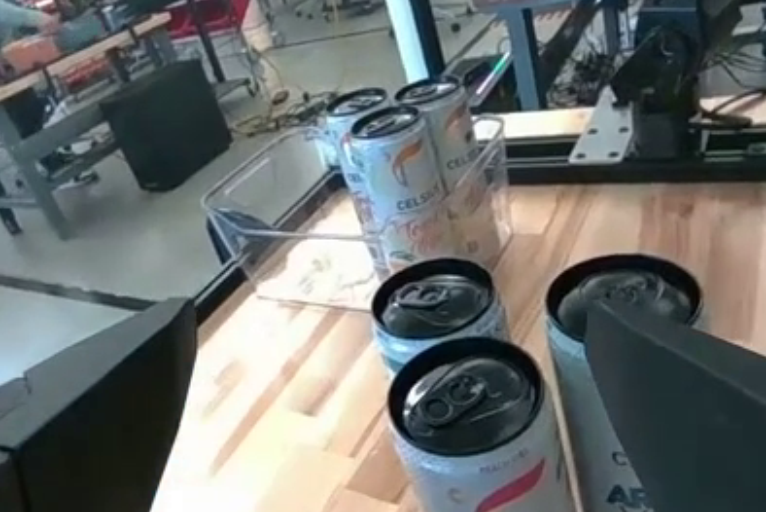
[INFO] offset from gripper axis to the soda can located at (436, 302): 0.029m right / 0.068m down
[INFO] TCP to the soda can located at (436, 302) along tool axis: 0.141m
